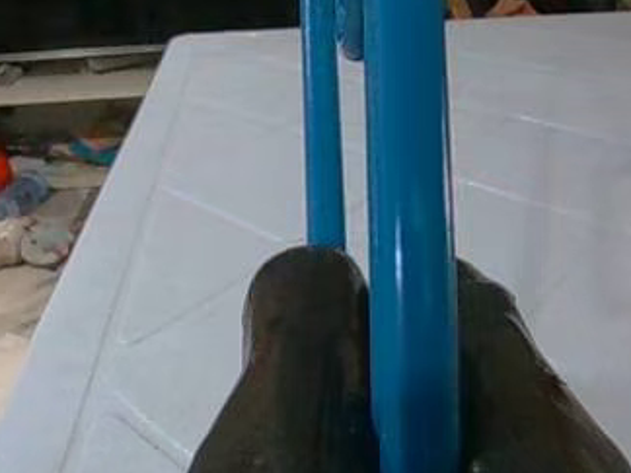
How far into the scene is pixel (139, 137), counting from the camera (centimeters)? 47.2
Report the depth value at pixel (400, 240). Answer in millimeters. 65
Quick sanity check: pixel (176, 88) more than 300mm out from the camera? yes
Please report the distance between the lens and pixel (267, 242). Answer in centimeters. 34.2
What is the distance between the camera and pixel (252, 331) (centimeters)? 7.8
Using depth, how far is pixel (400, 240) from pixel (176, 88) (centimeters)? 52.8
